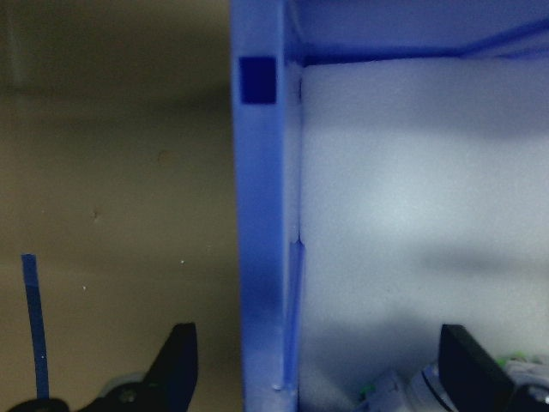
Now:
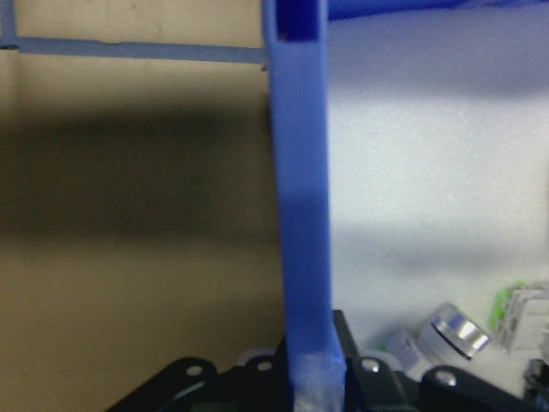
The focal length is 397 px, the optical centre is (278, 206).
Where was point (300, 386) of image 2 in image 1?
out of view
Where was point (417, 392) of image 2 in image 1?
on the gripper
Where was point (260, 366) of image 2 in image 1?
on the gripper
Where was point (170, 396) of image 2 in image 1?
on the gripper
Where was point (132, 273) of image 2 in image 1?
out of view
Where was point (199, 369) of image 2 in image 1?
on the gripper
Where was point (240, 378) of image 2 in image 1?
on the gripper
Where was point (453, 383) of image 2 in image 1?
on the gripper
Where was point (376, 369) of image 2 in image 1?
on the gripper
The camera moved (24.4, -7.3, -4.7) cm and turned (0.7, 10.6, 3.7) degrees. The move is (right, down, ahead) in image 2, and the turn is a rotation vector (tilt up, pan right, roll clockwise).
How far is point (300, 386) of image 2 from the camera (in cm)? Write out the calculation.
Match in image 1: out of view, so can't triangulate
Depth: about 11.2 cm
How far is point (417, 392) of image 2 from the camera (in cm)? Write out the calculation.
Match in image 1: it moves with the camera, so can't triangulate
Depth: about 10.0 cm
